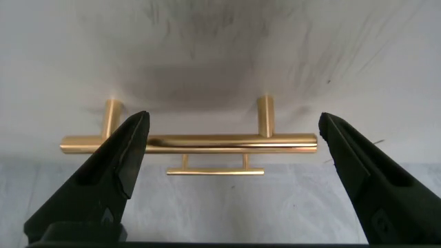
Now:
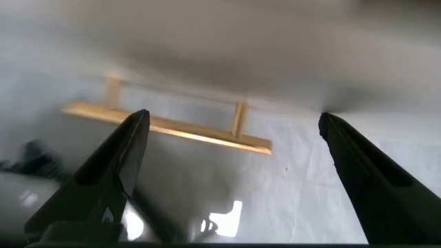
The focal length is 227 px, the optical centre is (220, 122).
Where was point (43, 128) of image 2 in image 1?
out of view
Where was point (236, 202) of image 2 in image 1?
out of view
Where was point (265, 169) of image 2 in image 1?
out of view
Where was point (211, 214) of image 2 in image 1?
out of view
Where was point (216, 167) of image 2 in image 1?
out of view
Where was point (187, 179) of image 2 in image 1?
out of view
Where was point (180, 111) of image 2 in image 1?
[196, 219]
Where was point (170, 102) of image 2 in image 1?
[182, 210]
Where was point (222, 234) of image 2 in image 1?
out of view
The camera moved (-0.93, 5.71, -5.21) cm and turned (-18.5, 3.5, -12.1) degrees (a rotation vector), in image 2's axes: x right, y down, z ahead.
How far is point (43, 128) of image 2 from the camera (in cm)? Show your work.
In image 1: out of view, so can't triangulate
Estimated depth ≈ 58.6 cm
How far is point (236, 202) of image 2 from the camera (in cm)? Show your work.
In image 1: out of view, so can't triangulate
Estimated depth ≈ 60.2 cm
